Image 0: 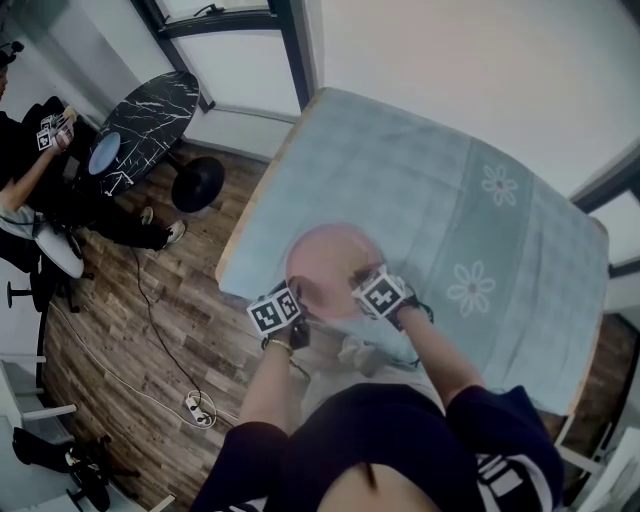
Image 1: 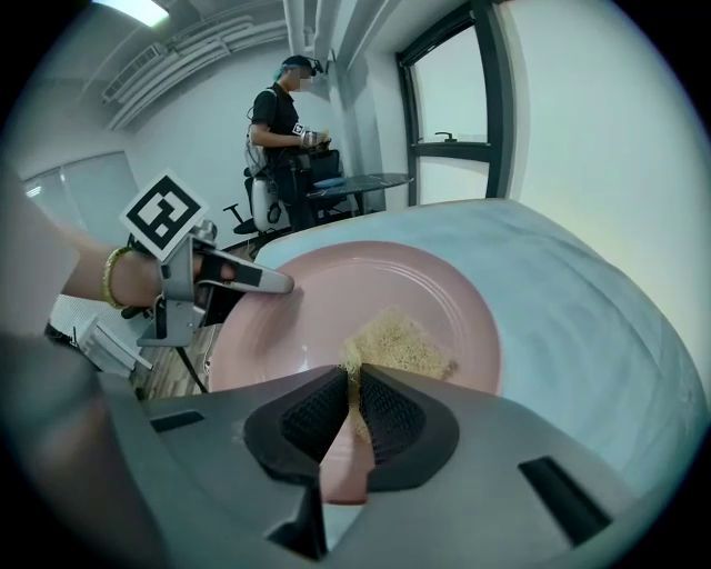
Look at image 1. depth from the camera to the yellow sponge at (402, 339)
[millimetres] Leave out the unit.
134

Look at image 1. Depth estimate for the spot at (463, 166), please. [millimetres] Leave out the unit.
826

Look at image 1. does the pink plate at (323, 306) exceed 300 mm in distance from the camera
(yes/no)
no

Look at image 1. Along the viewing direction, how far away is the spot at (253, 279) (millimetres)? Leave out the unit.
161

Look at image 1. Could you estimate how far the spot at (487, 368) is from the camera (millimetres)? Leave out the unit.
93

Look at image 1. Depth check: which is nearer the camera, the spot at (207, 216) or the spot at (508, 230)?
spot at (508, 230)

